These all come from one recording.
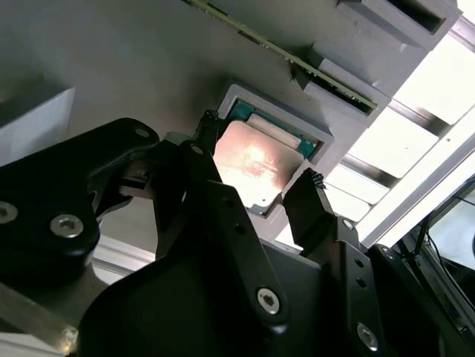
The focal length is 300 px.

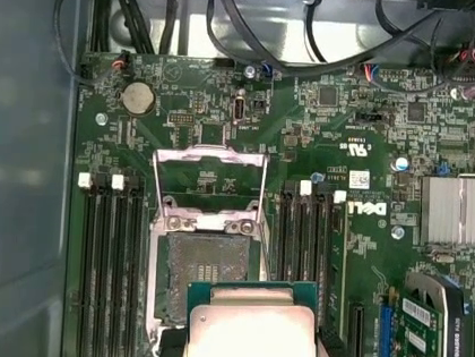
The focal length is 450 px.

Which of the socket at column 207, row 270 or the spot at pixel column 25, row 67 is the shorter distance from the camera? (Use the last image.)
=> spot at pixel column 25, row 67
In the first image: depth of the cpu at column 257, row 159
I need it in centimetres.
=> 14.8
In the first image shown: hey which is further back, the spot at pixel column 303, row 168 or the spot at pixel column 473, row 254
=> spot at pixel column 473, row 254
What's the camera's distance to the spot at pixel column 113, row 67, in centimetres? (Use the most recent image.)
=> 27.0
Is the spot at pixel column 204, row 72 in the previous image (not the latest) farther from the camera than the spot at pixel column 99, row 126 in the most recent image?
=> no
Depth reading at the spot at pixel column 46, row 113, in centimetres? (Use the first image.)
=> 13.3
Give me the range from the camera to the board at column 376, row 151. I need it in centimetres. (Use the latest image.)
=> 29.2
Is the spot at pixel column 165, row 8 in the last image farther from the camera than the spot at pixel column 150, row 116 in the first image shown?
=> yes
